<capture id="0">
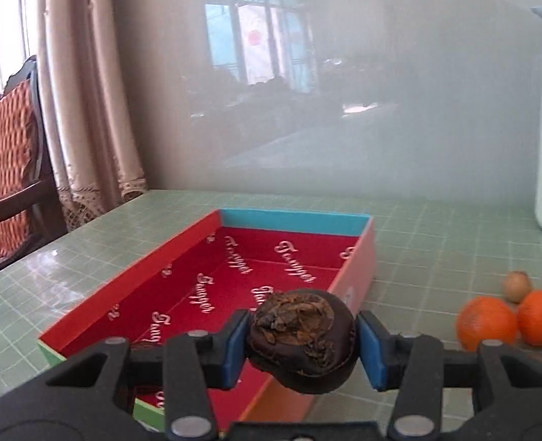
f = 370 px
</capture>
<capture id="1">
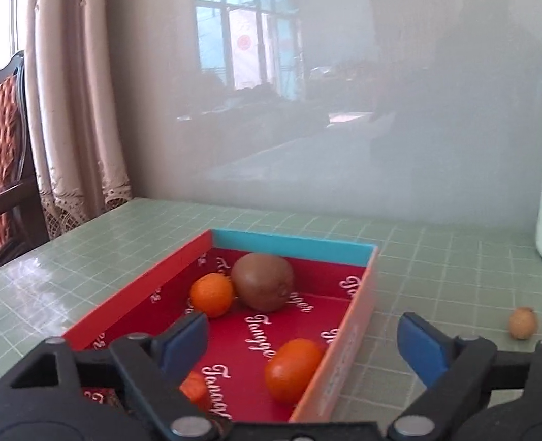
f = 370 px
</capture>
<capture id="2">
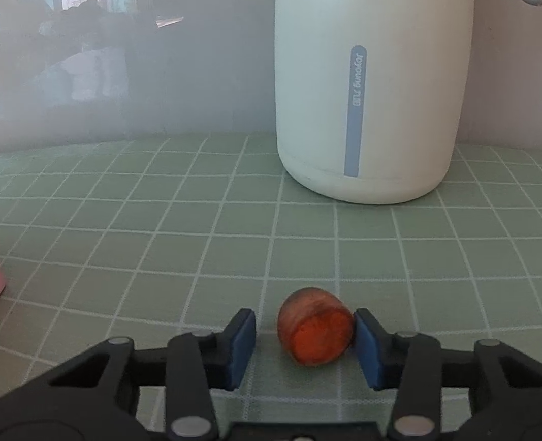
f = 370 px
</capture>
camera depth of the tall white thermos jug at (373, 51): 0.181 metres.
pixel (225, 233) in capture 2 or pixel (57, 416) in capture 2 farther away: Pixel (225, 233) in capture 2.
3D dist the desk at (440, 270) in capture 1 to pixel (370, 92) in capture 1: 0.261 metres.
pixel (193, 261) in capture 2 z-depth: 0.209 metres.
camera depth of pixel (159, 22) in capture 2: 0.310 metres.
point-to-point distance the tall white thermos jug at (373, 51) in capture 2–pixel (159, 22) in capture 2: 0.226 metres.
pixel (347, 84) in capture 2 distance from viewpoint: 0.194 metres.
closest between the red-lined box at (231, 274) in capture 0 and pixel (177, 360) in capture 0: Pixel (177, 360) in capture 0.
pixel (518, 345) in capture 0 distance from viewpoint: 0.216 metres.
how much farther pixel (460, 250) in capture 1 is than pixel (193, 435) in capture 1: 0.342 metres.
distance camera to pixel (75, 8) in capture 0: 0.639 metres.
